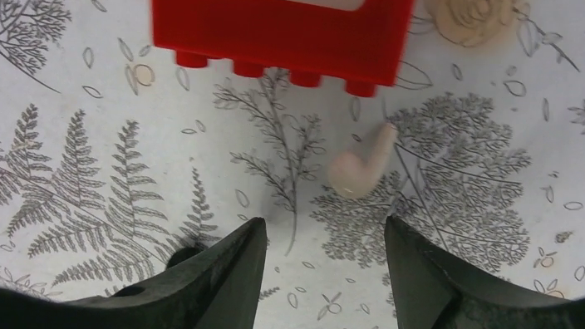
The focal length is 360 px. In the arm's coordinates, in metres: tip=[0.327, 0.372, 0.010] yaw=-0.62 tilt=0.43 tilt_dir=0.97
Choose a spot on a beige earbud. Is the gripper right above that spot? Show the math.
Beige earbud: at (353, 176)
Where the gripper would land: (324, 219)
Gap right in the image ≈ 0.011 m
Gap up in the image ≈ 0.020 m
Image right, in the arm's axes = (cos(yaw), sin(yaw)) = (cos(-0.62), sin(-0.62)) = (0.814, -0.581)
Image up, in the arm's axes = (-sin(yaw), cos(yaw)) = (0.581, 0.814)
Move = gap right × image right + gap up × image up = 0.011 × (0.814, -0.581) + 0.020 × (0.581, 0.814) = (0.021, 0.010) m
Target = tip + move = (0.327, 0.372) + (0.021, 0.010) = (0.348, 0.382) m
Length of the move = √(0.021² + 0.010²) = 0.023 m
Lined up (within 0.02 m)? 0.023 ≥ 0.02, so no
